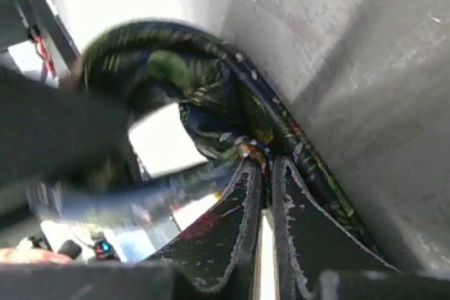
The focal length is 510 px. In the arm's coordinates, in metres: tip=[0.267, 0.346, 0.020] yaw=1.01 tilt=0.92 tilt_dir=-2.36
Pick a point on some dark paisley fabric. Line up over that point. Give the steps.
Dark paisley fabric: at (149, 66)
Where the gripper would land: (270, 168)
Offset right in the image ≈ -0.033 m
Offset up in the image ≈ 0.026 m
Image right, in the arm's axes = (cos(yaw), sin(yaw)) = (cos(1.01), sin(1.01)) = (0.532, 0.847)
Image up, in the arm's axes = (-sin(yaw), cos(yaw)) = (-0.847, 0.532)
Move = offset right × image right + offset up × image up = -0.033 × (0.532, 0.847) + 0.026 × (-0.847, 0.532) = (-0.040, -0.014) m
New position = tip + move = (0.267, 0.346) + (-0.040, -0.014) = (0.227, 0.332) m
Distance to move = √((-0.040)² + (-0.014)²) = 0.042 m
Already lined up (within 0.02 m)? 0.042 ≥ 0.02, so no
